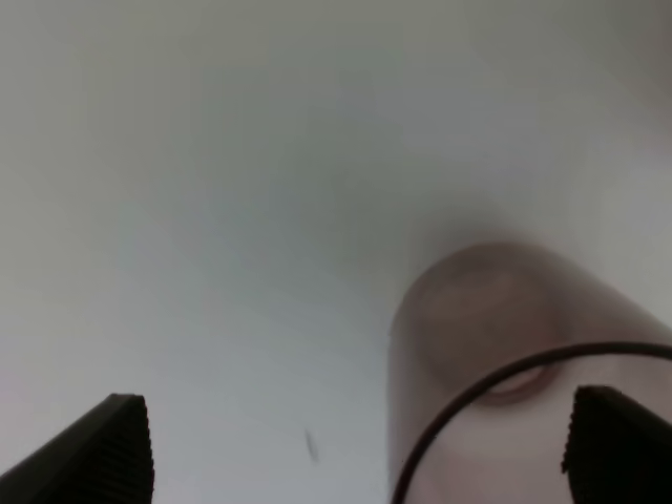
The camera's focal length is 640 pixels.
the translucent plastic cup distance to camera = 19 cm
